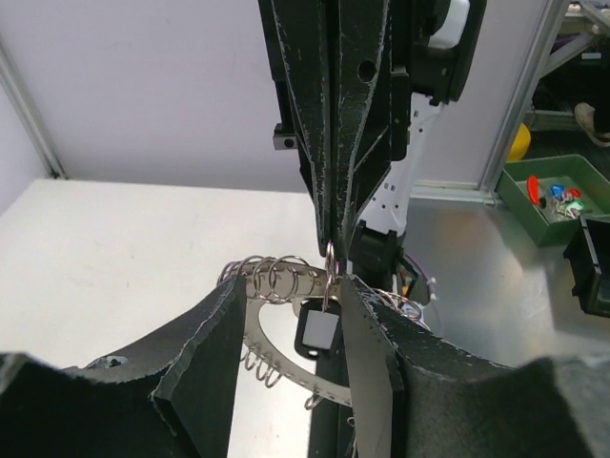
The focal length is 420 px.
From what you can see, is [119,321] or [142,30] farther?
[142,30]

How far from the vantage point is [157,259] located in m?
0.759

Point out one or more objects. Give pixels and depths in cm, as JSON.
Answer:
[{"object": "green tray", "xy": [527, 205], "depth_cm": 80.0}, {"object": "key", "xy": [317, 329], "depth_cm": 18.7}]

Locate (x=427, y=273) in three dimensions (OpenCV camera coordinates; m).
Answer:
(0.217, 0.079, 0.737)

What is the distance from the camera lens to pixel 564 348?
630mm

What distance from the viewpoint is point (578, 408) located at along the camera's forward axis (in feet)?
0.102

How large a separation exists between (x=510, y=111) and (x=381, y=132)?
68.1cm

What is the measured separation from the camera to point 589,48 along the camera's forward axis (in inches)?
81.22

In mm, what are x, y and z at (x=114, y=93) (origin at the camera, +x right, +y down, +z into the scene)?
(-392, -279, 844)

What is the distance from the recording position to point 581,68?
2164mm

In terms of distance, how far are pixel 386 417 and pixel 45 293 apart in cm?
78.3

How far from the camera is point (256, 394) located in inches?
22.47

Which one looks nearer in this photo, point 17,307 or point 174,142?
point 17,307

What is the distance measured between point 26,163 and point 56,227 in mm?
210

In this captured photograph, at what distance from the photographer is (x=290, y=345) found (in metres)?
0.630

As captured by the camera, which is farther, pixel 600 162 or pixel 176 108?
pixel 600 162

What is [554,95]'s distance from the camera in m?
2.349

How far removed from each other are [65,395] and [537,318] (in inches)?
29.80
